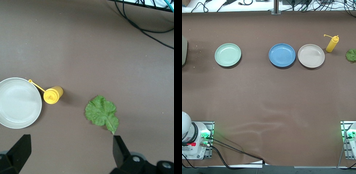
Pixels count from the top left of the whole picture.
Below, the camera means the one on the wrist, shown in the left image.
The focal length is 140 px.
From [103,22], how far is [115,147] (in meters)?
0.528

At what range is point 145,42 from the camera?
57.6 cm

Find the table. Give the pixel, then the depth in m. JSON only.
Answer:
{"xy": [85, 65], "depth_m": 0.563}

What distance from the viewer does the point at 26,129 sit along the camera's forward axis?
22.11 inches

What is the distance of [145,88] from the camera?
0.587 metres

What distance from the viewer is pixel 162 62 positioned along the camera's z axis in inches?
23.07

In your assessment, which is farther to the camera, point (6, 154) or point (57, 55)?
point (57, 55)

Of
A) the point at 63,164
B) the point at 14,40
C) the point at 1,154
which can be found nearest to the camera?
the point at 1,154

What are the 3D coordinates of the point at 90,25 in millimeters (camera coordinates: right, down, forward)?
(13, -245, 555)

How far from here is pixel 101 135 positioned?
58.6cm

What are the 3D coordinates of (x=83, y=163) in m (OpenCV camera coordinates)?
(-0.015, 0.322, 0.588)

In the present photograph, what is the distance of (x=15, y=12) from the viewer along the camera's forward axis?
1.744ft

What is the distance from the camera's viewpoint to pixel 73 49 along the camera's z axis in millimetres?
556

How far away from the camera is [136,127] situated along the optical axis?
0.595 m

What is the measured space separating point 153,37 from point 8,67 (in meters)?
0.595

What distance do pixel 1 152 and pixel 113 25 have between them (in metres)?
0.690

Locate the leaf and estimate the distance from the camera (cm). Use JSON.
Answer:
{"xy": [101, 111], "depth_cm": 56.8}

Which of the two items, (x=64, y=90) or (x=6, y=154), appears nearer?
(x=6, y=154)

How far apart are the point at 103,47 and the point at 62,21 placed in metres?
0.189
